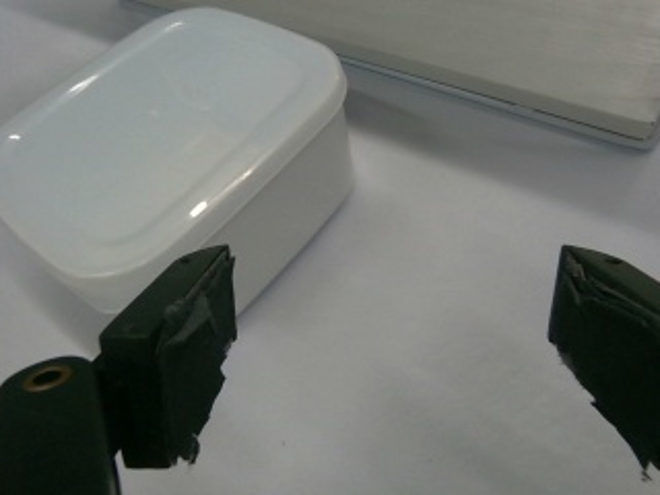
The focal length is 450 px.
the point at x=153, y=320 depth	70 millimeters
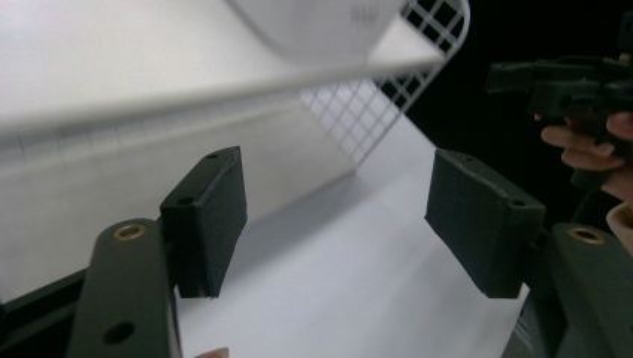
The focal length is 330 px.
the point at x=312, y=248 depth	371 millimeters
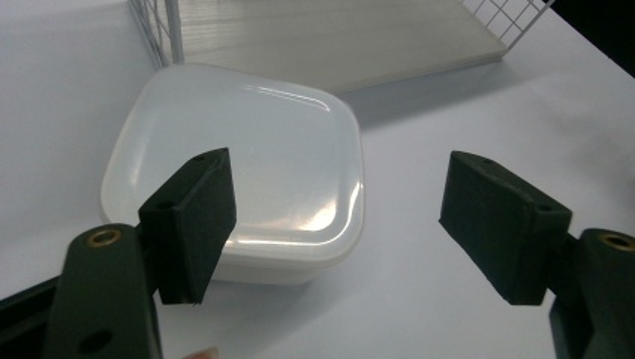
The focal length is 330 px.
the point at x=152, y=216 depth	71 millimeters
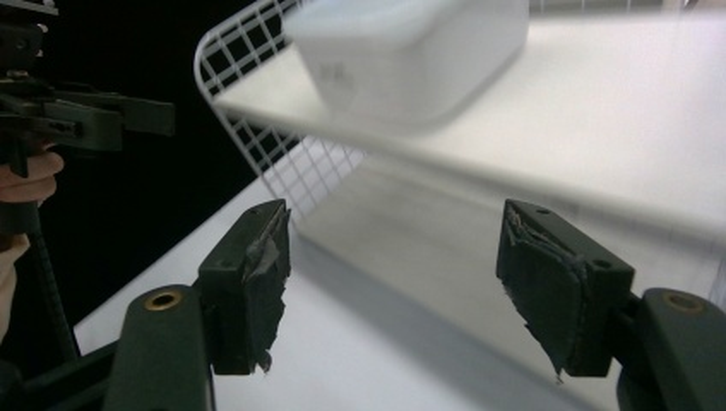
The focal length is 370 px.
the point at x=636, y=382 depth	63 millimeters
